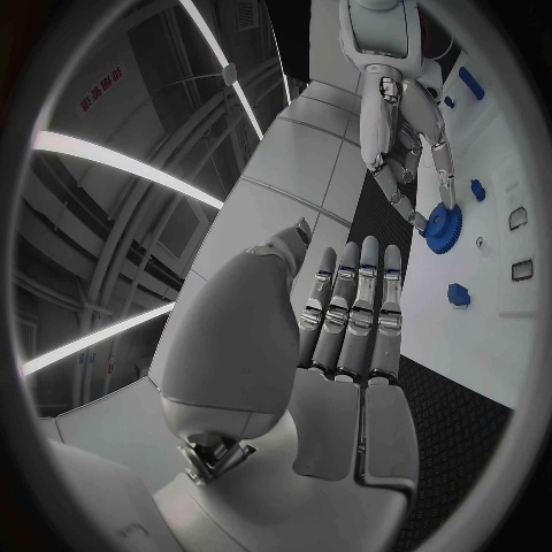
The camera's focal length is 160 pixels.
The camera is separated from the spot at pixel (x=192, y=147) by 6.8 feet.
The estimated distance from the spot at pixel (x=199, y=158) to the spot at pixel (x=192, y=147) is 0.8 feet.
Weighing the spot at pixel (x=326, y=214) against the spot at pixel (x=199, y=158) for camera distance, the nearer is the spot at pixel (x=326, y=214).
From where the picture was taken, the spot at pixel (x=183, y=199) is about 7.5 feet away.
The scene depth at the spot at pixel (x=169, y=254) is 8.2 feet.
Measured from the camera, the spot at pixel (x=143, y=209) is 4.8 feet away.
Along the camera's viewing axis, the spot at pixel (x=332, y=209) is 4.2 feet out.
